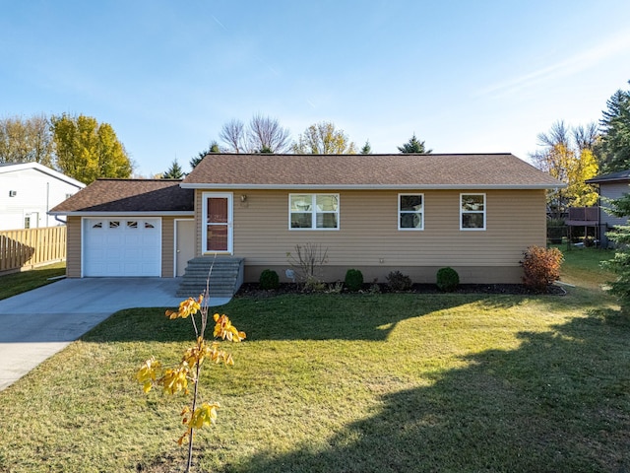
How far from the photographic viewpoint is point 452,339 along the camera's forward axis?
6.22 meters

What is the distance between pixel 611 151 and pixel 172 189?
31589 millimetres

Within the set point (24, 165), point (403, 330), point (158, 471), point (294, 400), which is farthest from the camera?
point (24, 165)

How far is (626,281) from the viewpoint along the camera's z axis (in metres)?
7.20

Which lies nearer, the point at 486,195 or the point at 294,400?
the point at 294,400

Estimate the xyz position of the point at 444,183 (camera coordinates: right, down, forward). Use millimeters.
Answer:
(4016, -1634, 10594)

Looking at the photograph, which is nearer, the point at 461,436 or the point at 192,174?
the point at 461,436

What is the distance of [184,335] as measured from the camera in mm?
6363

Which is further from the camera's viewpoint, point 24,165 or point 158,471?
point 24,165

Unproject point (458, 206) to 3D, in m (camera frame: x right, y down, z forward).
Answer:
(4.63, -0.97, 11.03)

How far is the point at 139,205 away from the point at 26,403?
9.80 metres

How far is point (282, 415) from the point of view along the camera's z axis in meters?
3.71

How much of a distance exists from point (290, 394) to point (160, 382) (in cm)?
214

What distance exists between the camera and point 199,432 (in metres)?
3.36

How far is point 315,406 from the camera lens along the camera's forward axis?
153 inches

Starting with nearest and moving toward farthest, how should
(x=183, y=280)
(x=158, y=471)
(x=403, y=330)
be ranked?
(x=158, y=471) < (x=403, y=330) < (x=183, y=280)

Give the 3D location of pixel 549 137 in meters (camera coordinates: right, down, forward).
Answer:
(24.15, -10.18, 35.12)

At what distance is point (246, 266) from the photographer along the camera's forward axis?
11062mm

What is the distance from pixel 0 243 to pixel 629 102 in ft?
66.2

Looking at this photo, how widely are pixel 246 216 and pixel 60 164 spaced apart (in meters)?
28.0

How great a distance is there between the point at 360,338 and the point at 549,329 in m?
3.82

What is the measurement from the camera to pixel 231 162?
1294 centimetres

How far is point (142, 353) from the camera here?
5.50 meters
